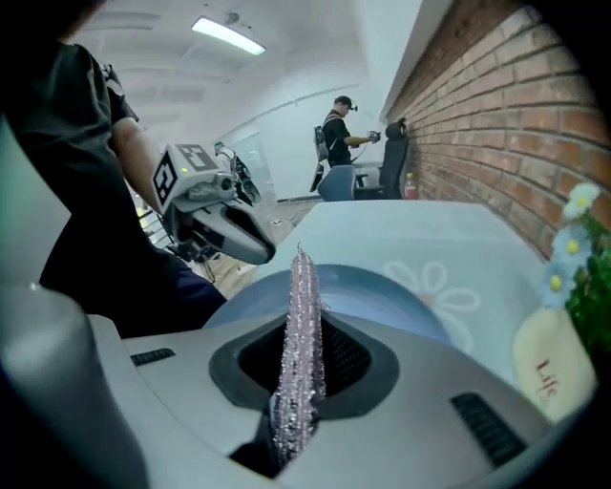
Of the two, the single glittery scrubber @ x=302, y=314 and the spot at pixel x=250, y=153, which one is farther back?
The spot at pixel x=250, y=153
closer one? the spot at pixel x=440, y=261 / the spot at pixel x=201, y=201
The spot at pixel x=201, y=201
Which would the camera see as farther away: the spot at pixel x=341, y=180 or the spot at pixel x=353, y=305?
The spot at pixel x=341, y=180
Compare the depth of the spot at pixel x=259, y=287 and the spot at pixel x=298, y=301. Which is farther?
The spot at pixel x=259, y=287
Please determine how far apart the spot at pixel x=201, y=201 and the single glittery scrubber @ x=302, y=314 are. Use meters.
Approx. 0.170 meters
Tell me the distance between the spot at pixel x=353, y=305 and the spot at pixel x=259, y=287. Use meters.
Approx. 0.120 meters
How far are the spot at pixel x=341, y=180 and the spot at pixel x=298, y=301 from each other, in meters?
Approx. 1.064 meters
